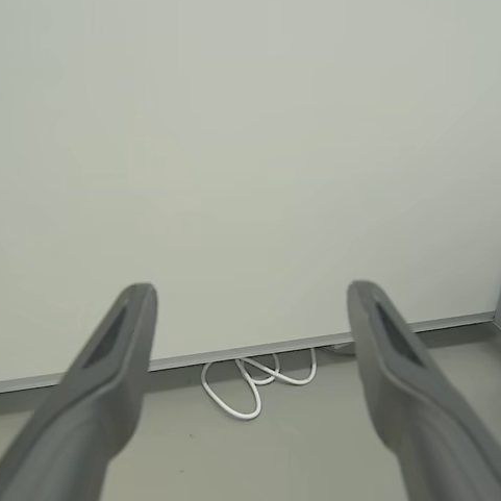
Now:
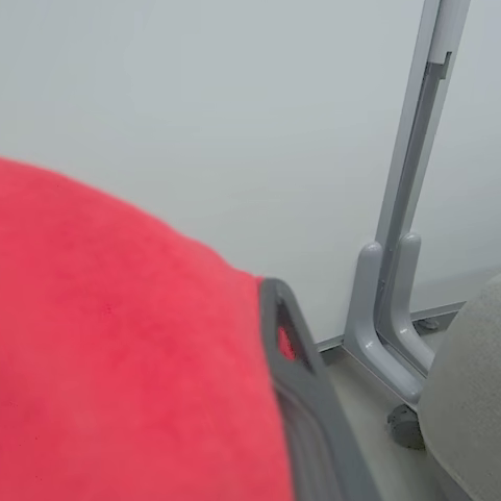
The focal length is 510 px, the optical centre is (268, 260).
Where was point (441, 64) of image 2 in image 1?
out of view
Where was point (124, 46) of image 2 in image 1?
[329, 58]
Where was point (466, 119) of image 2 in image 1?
out of view
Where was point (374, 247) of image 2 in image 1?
out of view
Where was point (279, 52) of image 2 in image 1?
[447, 59]
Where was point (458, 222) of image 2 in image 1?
out of view
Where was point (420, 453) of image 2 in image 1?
out of view
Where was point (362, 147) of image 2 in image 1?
out of view
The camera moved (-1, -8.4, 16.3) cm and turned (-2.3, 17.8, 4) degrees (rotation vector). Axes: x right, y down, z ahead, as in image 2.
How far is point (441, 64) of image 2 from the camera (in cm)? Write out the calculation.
Same point in image 1: out of view, so can't triangulate
Depth by eye ≈ 64.8 cm
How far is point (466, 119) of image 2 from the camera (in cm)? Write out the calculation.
Same point in image 1: out of view, so can't triangulate
Depth by eye ≈ 71.4 cm
